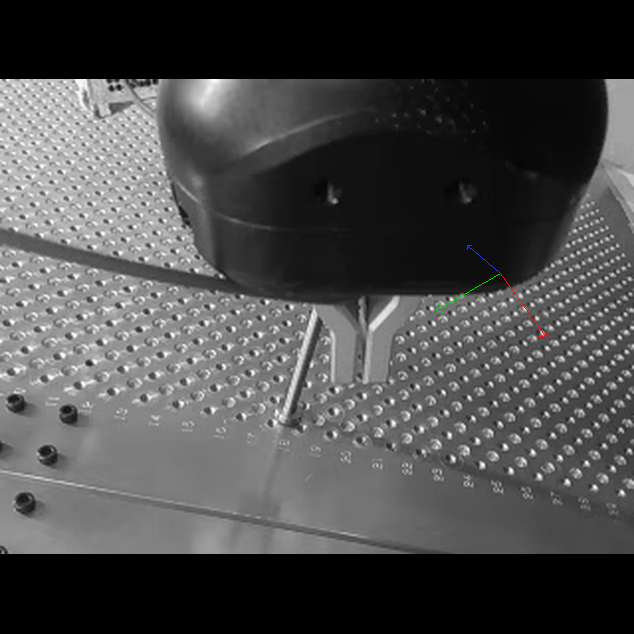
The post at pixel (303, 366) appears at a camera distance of 36.0 cm.
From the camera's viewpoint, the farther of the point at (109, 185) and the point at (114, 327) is the point at (109, 185).
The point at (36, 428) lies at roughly 34.0 cm from the camera.
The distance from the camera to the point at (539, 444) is 42.7 cm.
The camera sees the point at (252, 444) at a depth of 36.9 cm.
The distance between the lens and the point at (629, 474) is 42.1 cm.
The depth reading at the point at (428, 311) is 51.4 cm.
